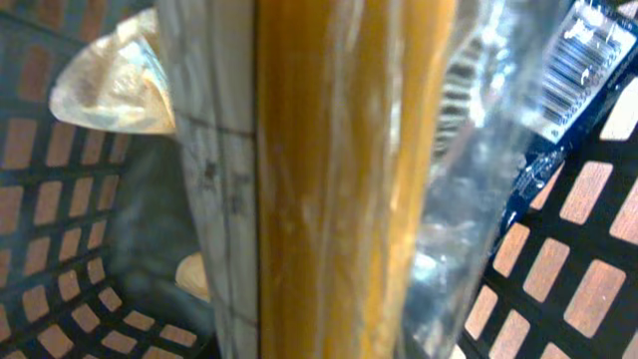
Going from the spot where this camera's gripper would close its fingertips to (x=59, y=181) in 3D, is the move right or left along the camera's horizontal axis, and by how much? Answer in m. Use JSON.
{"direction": "left", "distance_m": 0.154}

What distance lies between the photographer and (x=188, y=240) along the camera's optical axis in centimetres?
26.3

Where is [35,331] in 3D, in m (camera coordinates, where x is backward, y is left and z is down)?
(-0.200, 0.177, 0.094)

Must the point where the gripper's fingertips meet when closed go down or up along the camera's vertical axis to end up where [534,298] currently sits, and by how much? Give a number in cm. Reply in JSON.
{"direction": "down", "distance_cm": 1.9}

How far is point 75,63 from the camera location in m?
0.17

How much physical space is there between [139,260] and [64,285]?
0.05m

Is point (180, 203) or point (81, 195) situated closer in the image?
point (81, 195)

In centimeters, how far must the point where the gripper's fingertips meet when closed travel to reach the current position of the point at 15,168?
17.2

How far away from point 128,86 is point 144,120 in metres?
0.02

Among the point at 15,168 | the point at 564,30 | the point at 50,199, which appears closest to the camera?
the point at 564,30

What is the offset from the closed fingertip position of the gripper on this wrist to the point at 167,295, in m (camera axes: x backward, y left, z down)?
(-0.173, 0.126, 0.062)

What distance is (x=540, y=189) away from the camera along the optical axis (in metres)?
0.16

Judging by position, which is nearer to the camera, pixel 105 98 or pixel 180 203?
pixel 105 98

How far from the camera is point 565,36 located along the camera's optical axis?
0.14m

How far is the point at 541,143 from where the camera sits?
15.1cm

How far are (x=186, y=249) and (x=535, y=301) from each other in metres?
0.24

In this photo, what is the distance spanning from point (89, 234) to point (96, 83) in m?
0.12

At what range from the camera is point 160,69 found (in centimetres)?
17.5

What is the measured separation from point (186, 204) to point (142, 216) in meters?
0.04

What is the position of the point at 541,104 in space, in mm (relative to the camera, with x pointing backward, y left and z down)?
(-146, -101, -35)

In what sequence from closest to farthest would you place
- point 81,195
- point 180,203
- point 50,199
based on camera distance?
point 50,199 → point 81,195 → point 180,203

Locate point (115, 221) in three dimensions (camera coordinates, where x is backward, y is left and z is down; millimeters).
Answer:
(-254, 162, 33)

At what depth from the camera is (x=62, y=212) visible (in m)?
0.20

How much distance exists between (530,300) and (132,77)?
0.23 metres

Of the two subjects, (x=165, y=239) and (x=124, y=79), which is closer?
(x=124, y=79)

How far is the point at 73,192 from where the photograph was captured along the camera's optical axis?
205 millimetres

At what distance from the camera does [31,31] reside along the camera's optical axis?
5.80 inches
